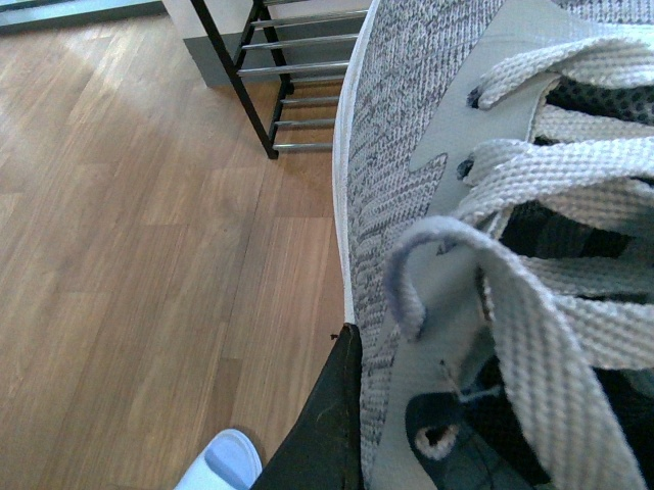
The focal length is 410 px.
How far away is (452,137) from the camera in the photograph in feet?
0.248

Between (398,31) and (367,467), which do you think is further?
(398,31)

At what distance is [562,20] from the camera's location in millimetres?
76

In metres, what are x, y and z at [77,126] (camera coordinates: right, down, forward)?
(-0.602, -0.299, 0.977)

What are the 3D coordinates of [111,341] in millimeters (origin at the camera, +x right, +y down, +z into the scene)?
(-351, 150, 663)

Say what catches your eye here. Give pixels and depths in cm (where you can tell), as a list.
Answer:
- rack [295, 71]
- light blue slide [220, 464]: 52.3 cm

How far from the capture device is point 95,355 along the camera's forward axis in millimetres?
657

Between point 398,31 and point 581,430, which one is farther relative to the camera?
point 398,31

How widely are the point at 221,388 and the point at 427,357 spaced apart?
57.5cm

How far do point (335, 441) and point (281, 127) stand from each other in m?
0.790

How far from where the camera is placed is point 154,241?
29.23 inches

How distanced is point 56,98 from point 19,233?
0.432 metres

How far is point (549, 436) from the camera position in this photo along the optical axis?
5.6 centimetres

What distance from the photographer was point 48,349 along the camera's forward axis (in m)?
0.681

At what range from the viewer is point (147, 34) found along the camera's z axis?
1122 millimetres

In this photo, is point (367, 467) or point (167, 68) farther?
point (167, 68)

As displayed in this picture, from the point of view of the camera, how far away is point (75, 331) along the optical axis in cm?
68.9

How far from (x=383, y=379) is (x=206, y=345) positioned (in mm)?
596
